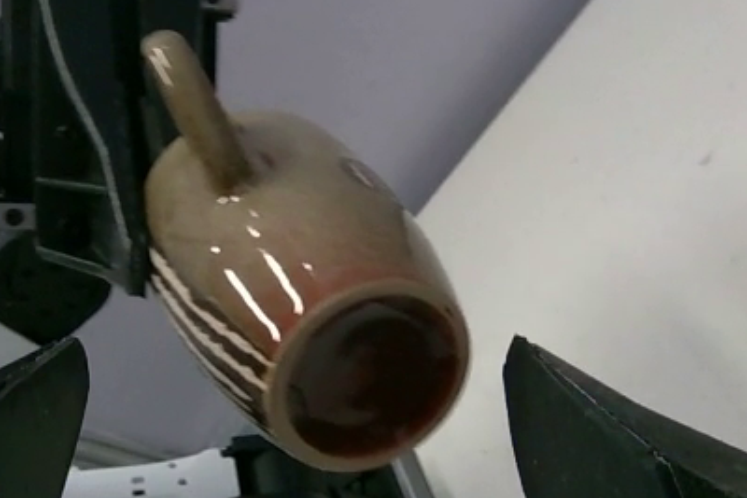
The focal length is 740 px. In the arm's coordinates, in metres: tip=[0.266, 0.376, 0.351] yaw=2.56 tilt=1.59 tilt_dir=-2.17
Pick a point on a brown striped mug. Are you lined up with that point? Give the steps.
Brown striped mug: at (301, 286)
Spot straight below the gripper: (293, 355)
Error right in the picture: about 0.021 m
Error up in the picture: about -0.003 m
Picture right, in the arm's axes = (cos(yaw), sin(yaw)) = (cos(2.56), sin(2.56)) = (-0.836, 0.549)
Picture up, in the arm's axes = (-sin(yaw), cos(yaw)) = (-0.549, -0.836)
Move = error right * picture right + error up * picture up = 0.021 * (-0.836, 0.549) + (-0.003) * (-0.549, -0.836) = (-0.016, 0.014) m
New position = tip + move = (0.266, 0.376) + (-0.016, 0.014) = (0.250, 0.390) m
Length of the move = sqrt((-0.016)^2 + 0.014^2) = 0.021 m
Lined up (within 0.02 m)? 0.021 >= 0.02, so no
